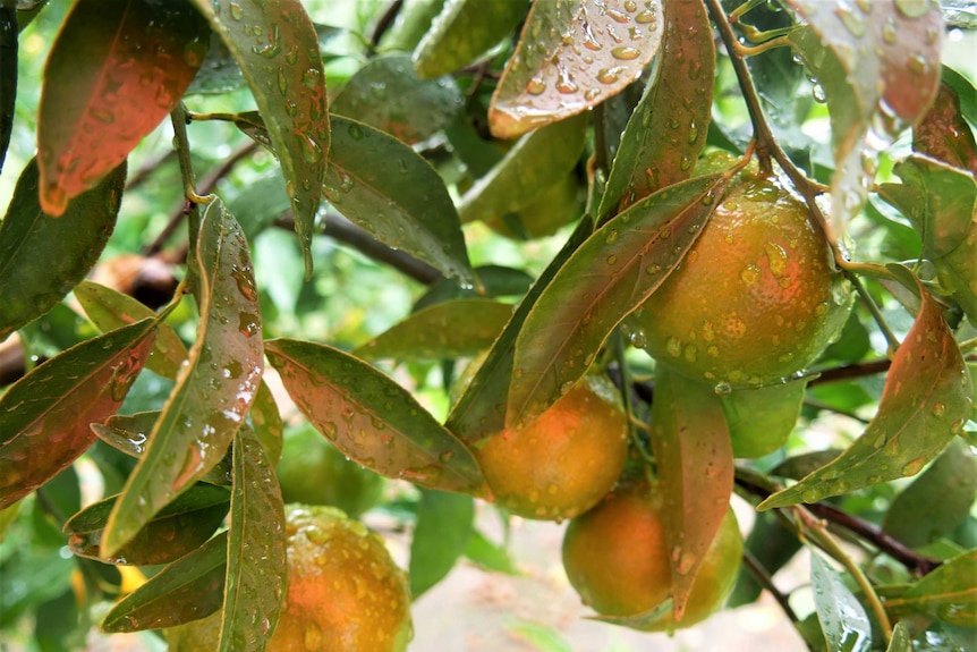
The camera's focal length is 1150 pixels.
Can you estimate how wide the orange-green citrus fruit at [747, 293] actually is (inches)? approximately 2.3 inches
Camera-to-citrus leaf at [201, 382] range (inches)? approximately 10.0 inches
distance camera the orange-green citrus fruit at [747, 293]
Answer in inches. approximately 12.5 inches
